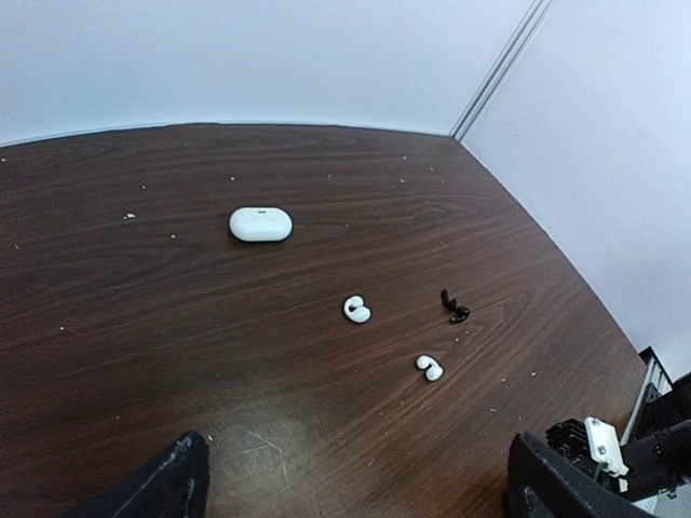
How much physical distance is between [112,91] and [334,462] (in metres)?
0.510

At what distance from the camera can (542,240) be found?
2.231 feet

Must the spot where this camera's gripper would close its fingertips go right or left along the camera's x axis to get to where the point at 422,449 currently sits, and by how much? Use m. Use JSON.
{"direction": "right", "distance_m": 0.059}

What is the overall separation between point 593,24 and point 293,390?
0.890 metres

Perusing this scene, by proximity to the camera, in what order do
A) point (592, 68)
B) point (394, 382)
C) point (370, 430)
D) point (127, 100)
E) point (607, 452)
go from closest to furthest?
point (607, 452)
point (370, 430)
point (394, 382)
point (127, 100)
point (592, 68)

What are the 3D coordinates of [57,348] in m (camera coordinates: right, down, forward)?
(-0.236, 0.062, 0.217)

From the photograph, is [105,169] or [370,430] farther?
[105,169]

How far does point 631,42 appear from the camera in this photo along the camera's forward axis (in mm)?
499

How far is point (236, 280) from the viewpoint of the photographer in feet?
1.094

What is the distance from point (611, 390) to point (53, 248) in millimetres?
758

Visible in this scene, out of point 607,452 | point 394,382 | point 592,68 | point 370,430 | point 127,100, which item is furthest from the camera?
point 592,68

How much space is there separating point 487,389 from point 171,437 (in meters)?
0.316

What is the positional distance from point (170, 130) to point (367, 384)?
41.9cm

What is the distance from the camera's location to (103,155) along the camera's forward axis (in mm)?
358

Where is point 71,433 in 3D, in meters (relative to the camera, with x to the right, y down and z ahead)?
(-0.202, 0.116, 0.187)

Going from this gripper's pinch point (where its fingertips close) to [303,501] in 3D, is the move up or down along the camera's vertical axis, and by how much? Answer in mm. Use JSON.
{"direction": "down", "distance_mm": 118}

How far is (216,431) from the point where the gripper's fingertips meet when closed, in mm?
192

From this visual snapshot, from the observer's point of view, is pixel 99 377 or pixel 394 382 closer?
pixel 99 377

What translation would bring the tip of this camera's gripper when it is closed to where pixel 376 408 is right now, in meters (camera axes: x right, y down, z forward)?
(0.018, 0.070, 0.213)

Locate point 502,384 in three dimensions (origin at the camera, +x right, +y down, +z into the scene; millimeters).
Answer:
(170, 132, 382)

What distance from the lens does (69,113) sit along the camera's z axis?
1.153 ft

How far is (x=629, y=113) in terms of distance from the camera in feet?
1.810

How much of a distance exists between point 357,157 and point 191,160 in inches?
10.59

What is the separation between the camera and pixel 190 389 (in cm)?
25.1

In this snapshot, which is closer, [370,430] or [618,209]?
[370,430]

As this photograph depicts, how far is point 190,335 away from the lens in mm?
279

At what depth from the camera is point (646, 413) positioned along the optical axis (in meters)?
0.444
